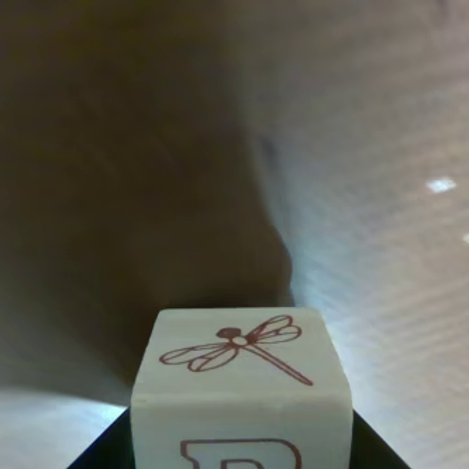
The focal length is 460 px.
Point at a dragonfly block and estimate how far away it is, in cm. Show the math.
Pixel: (241, 402)
Edges: (131, 407), (351, 407)
Size in the image = 351 − 131 = 220 px
Physical size ≈ 3.3 cm
Depth = focal length × physical size ÷ size in the image = 460 × 3.3 ÷ 220 = 6.9 cm
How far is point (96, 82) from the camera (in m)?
0.067
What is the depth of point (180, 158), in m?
0.076
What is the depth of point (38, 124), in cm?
6.7
